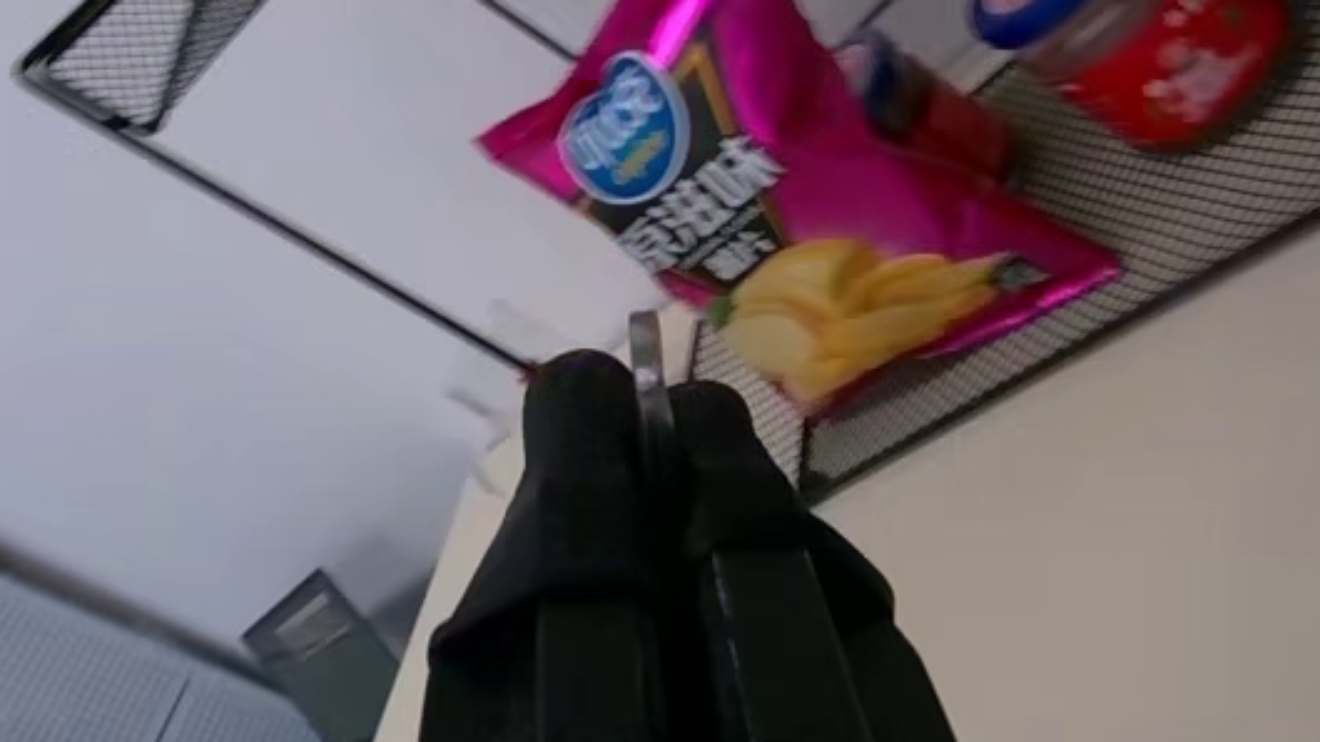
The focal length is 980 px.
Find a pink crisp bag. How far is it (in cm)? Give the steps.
Location: (703, 133)
Edge pixels: (609, 15), (948, 349)
Size in the image = sqrt((948 - 609)**2 + (349 - 15)**2) = 476 px
Physical size ~ 17.3 cm
Depth = focal length * physical size / size in the image = 980 * 17.3 / 476 = 35.6 cm
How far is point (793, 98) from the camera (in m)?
0.316
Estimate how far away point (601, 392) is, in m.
0.091
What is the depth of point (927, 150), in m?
0.379
